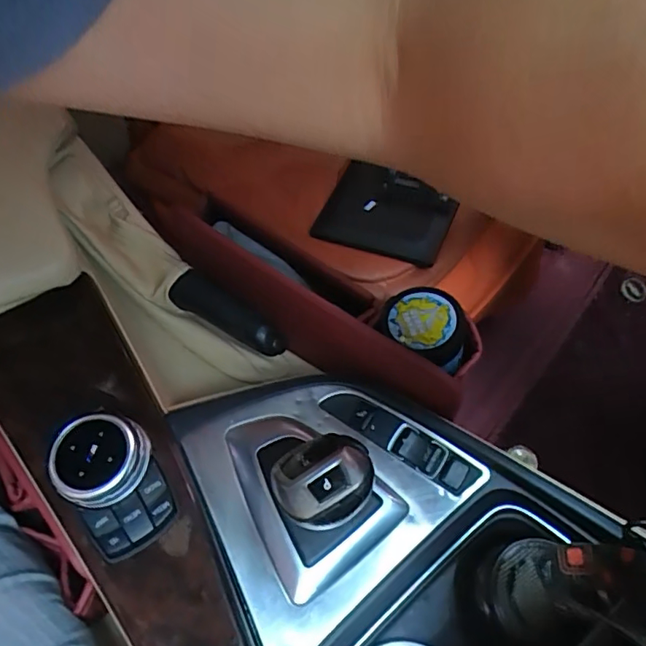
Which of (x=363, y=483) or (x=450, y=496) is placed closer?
(x=363, y=483)

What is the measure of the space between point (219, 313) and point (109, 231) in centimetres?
13.4

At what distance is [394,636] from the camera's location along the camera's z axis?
0.330 metres

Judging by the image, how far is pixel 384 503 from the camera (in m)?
0.352

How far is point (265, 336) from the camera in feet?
1.444

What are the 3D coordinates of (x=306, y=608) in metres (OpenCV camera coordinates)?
(-0.010, 0.179, 0.328)

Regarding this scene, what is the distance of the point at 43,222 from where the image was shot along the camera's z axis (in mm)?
407

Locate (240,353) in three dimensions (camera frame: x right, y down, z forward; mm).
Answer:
(-75, 28, 480)

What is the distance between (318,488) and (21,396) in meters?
0.263

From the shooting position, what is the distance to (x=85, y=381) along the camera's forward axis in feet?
1.318

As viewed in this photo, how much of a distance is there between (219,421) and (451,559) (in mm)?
188

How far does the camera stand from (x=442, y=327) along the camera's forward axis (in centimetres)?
38.2

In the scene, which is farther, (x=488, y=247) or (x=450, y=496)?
(x=488, y=247)

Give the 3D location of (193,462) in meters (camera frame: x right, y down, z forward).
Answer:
(-0.091, 0.099, 0.370)

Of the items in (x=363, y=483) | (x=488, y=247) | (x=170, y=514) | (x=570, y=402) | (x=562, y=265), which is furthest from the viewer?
(x=562, y=265)

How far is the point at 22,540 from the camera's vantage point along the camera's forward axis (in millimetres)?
375

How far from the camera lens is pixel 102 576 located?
32.0cm

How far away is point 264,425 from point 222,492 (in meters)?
0.058

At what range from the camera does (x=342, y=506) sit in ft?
0.793

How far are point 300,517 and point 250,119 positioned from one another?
175 mm

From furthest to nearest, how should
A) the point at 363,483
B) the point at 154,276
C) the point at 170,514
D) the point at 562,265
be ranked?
the point at 562,265 > the point at 154,276 > the point at 170,514 > the point at 363,483

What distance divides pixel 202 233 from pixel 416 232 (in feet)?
0.751

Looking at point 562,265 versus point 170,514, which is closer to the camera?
point 170,514
